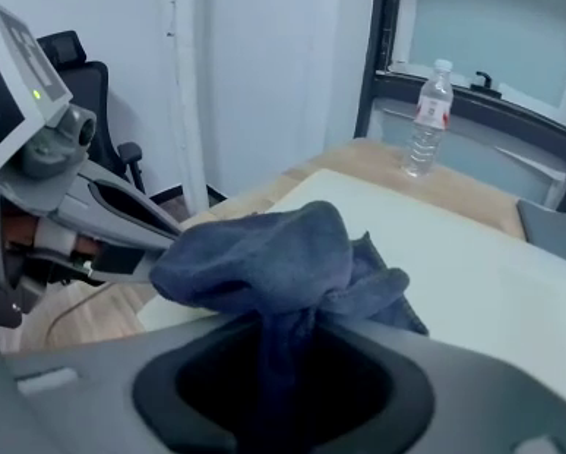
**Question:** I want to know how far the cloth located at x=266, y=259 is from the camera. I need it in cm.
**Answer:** 10.4 cm

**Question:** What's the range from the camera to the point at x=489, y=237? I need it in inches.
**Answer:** 6.6 in

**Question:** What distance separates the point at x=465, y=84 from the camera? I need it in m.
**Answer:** 0.571 m

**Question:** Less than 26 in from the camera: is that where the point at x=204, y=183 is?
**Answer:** no

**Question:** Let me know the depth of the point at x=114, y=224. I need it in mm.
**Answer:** 102 mm

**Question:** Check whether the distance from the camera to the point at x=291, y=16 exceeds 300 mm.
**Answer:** yes

